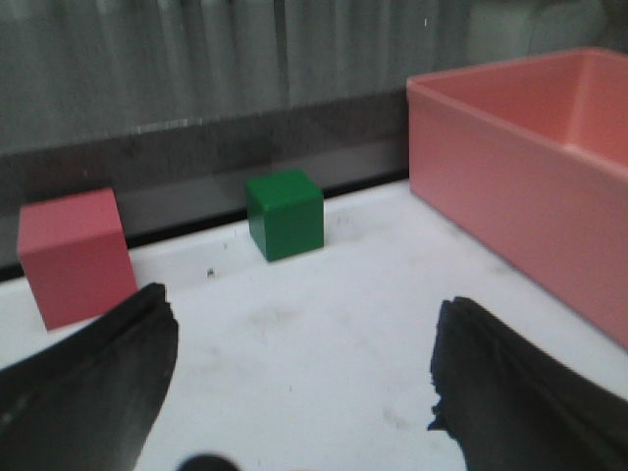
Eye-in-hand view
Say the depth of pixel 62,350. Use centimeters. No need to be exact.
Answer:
That's 8 centimeters.
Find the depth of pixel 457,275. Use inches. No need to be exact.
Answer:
14 inches.
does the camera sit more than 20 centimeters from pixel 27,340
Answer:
Yes.
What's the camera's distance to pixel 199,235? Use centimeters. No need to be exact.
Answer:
Around 41 centimeters.
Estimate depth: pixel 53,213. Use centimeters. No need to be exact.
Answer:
Its depth is about 32 centimeters.
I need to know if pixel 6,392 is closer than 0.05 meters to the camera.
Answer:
No.
